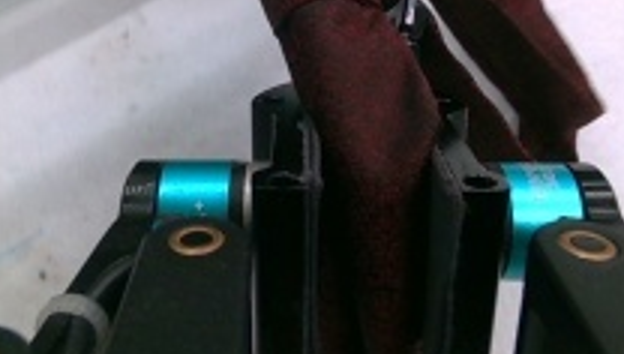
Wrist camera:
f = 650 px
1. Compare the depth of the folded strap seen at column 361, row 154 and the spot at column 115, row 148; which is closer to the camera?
The nearer to the camera, of the folded strap seen at column 361, row 154 and the spot at column 115, row 148, is the folded strap seen at column 361, row 154.
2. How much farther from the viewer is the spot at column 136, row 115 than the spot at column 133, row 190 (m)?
Relative to the spot at column 133, row 190, the spot at column 136, row 115 is further back by 0.073m.
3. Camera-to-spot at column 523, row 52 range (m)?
The spot at column 523, row 52 is at a depth of 0.162m.
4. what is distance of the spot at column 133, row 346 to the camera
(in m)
The camera depth at the spot at column 133, row 346 is 0.058m.
